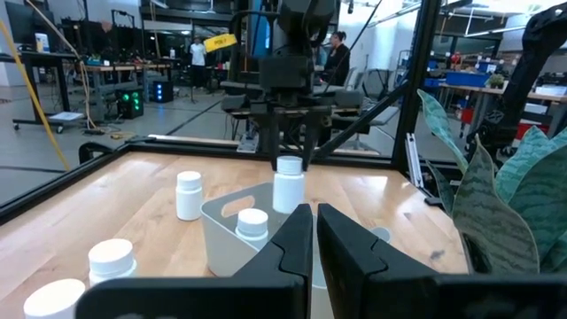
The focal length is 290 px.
Input: Is the table at column 133, row 204 set back farther from the camera than the point at column 201, row 164?
A) Yes
B) No
Output: B
Input: I want to know how far the point at column 472, row 236 is from the camera.
A) 55 mm
B) 30 mm
C) 187 mm
D) 102 mm
Output: C
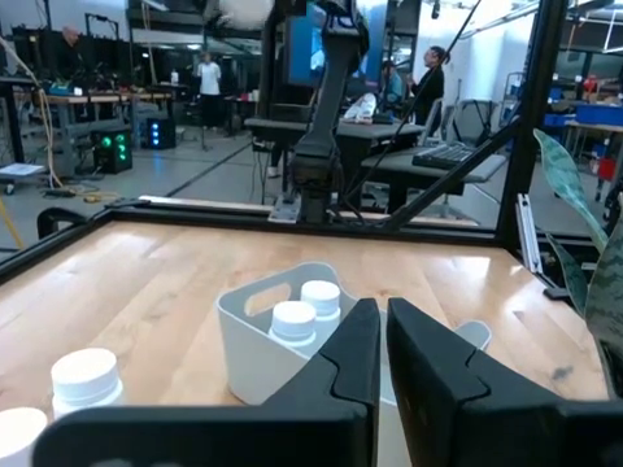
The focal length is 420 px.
Input: Is the point at column 515, row 191 set back farther from the camera than the tray at column 257, row 349?
A) Yes
B) No
Output: A
Input: I want to know how far the point at column 92, row 331 is from the camera.
A) 917 mm
B) 445 mm
C) 1890 mm
Output: B
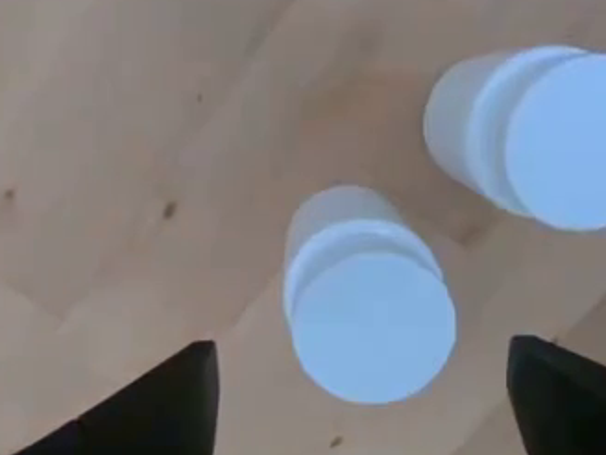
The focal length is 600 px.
Input: Is the point at column 409, row 147 set back farther from the camera than the pill bottles at column 368, row 291?
A) No
B) Yes
Output: B
Input: I want to know how far the point at column 17, row 256 is from the camera.
A) 556 mm
B) 195 mm
C) 329 mm
D) 115 mm
Output: B
